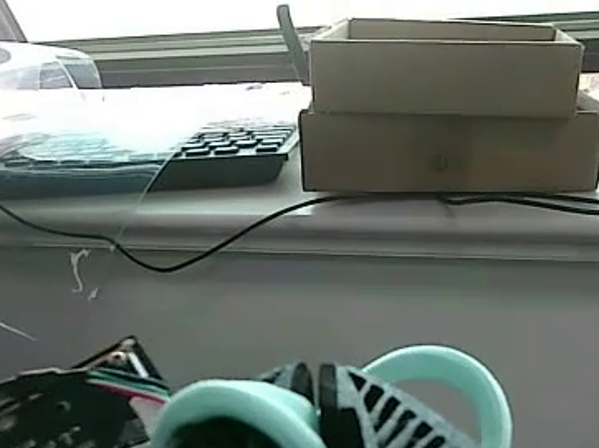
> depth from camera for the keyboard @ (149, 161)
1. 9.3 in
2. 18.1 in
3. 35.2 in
2.
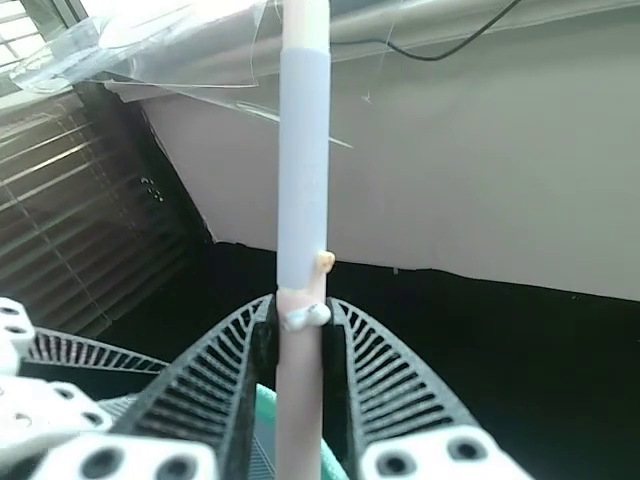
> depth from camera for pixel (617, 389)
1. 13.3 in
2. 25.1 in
1.
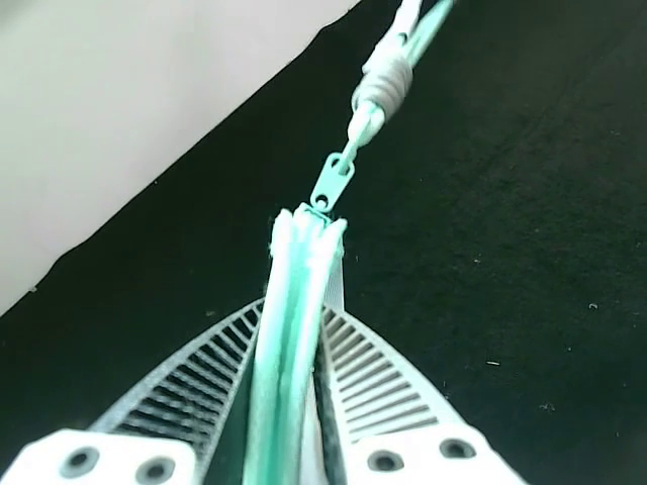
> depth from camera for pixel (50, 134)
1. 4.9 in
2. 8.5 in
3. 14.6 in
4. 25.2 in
3.
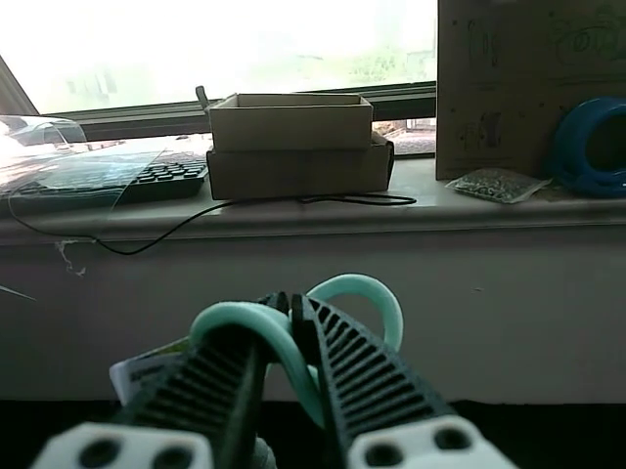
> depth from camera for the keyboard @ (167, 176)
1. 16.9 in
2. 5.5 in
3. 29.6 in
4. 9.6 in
1.
